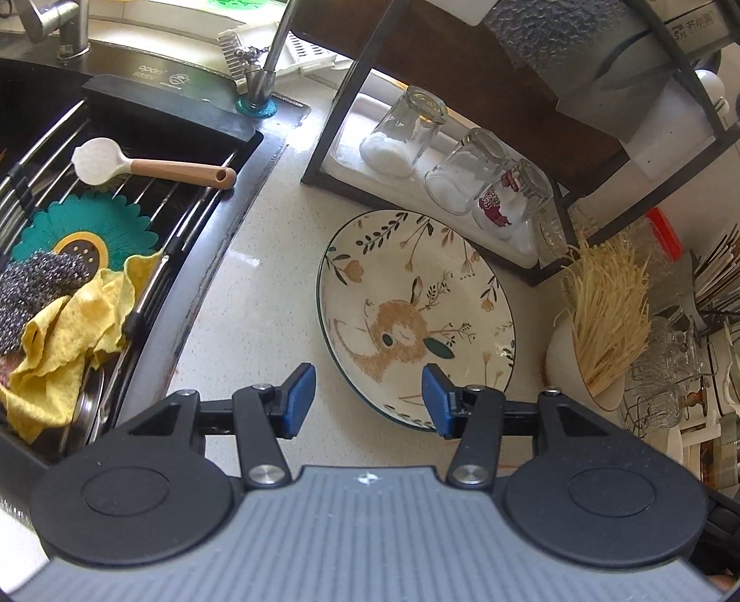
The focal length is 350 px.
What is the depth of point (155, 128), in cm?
27.0
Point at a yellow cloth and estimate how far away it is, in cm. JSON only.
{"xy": [75, 329], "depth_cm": 19.3}
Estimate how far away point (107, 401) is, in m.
0.179
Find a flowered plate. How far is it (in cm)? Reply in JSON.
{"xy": [407, 295], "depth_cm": 28.1}
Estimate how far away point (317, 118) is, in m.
0.344
